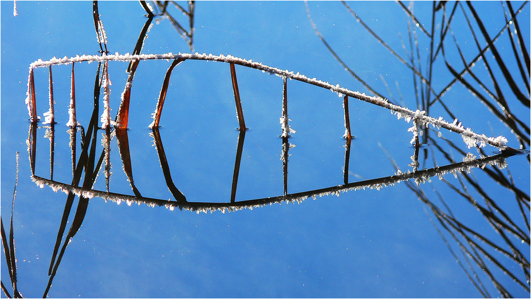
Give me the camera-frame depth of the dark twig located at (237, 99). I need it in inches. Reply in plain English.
From the lens, the dark twig located at (237, 99) is about 12.7 in away.
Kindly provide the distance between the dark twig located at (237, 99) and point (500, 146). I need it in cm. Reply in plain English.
The distance of the dark twig located at (237, 99) from point (500, 146) is about 20.6 cm.
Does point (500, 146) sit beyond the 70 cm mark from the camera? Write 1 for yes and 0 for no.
0
